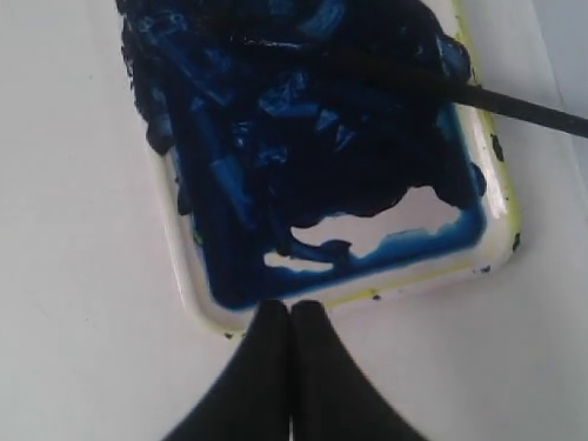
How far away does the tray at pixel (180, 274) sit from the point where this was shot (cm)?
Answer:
Estimated at 31.1 centimetres.
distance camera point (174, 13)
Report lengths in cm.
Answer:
Maybe 32.3 centimetres.
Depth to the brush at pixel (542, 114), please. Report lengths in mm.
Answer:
That's 333 millimetres.
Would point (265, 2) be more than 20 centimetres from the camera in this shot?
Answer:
yes
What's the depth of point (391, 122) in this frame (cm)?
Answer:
Approximately 33.7 centimetres.
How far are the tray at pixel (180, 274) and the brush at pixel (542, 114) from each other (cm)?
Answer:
22.3 centimetres
